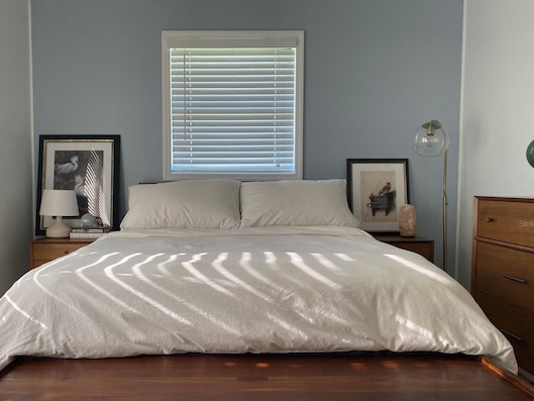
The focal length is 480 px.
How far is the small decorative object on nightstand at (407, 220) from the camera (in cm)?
355.5
